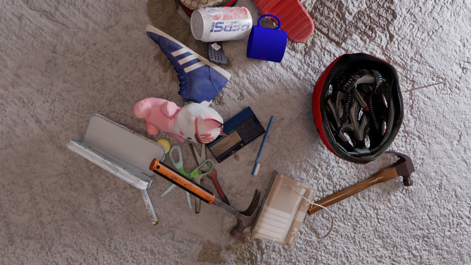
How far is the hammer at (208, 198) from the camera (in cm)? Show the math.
Edge pixels: (152, 159), (243, 233)
True span across the line of sight ≈ 28.9 cm
Apparent span = √((243 - 152)² + (233 - 159)²) = 117 px
Focal length ≈ 340 px
Distance = focal length × true span / apparent span = 340 × 28.9 / 117 = 84.0 cm
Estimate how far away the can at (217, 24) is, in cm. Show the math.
Edge pixels: (190, 26), (252, 21)
True span across the line of sight ≈ 15.0 cm
Apparent span = √((252 - 190)² + (26 - 21)²) = 62 px
Distance = focal length × true span / apparent span = 340 × 15.0 / 62 = 82.3 cm
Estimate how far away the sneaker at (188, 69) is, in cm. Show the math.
Edge pixels: (145, 27), (229, 79)
True span across the line of sight ≈ 24.0 cm
Apparent span = √((229 - 145)² + (79 - 27)²) = 99 px
Distance = focal length × true span / apparent span = 340 × 24.0 / 99 = 82.4 cm
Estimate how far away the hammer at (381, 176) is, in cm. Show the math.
Edge pixels: (307, 212), (413, 182)
True span across the line of sight ≈ 30.4 cm
Apparent span = √((413 - 307)² + (212 - 182)²) = 110 px
Distance = focal length × true span / apparent span = 340 × 30.4 / 110 = 94.0 cm
